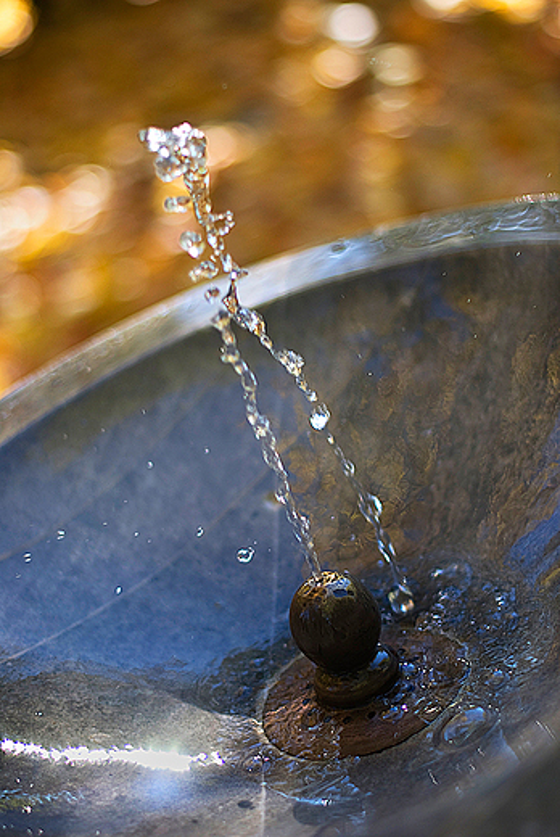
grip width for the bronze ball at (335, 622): 3.0 cm
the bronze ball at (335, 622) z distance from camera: 39.1 cm
